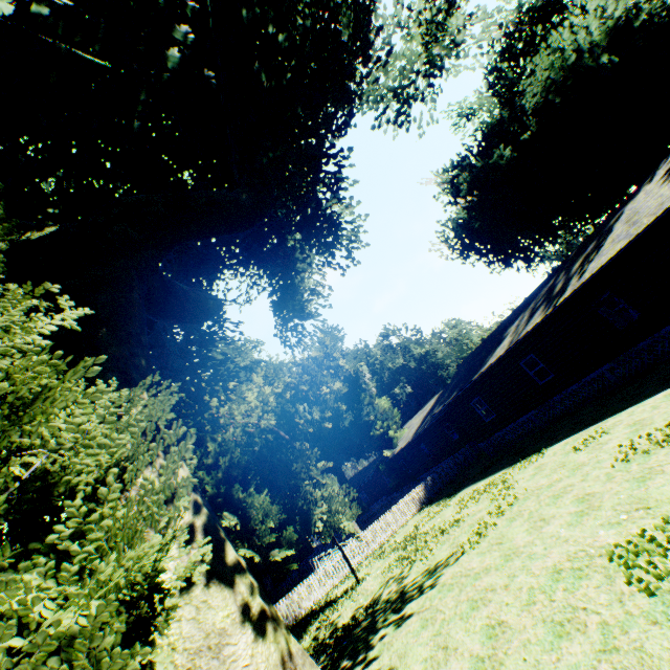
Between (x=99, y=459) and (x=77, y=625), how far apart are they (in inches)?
43.8

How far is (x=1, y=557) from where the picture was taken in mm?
1821

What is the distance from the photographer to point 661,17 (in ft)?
65.4

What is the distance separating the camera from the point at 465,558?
31.6 feet

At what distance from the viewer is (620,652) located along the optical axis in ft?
12.5

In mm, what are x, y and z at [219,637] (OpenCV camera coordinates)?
(-1710, 4466, 4953)

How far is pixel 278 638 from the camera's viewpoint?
5410 mm

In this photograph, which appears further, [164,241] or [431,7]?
[431,7]

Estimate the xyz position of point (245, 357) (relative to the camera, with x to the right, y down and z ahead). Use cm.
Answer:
(-1591, 400, 5953)

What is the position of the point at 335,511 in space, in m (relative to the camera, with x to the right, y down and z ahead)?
(0.03, 9.01, 17.11)

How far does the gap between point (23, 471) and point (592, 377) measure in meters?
21.0

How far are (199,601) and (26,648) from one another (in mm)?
3758

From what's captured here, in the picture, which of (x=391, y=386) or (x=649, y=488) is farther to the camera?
(x=391, y=386)

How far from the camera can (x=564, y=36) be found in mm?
20328

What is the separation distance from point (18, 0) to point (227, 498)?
1348 inches

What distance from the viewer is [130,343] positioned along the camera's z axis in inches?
323

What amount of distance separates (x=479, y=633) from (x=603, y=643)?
98.4 inches

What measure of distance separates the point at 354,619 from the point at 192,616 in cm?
980

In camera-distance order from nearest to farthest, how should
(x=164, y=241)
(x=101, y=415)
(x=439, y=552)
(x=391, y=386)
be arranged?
(x=101, y=415), (x=164, y=241), (x=439, y=552), (x=391, y=386)

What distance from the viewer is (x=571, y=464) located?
10.7 metres

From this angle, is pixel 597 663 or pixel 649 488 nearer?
pixel 597 663

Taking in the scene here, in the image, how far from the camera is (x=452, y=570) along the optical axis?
9.49 meters

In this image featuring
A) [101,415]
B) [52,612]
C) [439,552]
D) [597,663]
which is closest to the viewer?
[52,612]
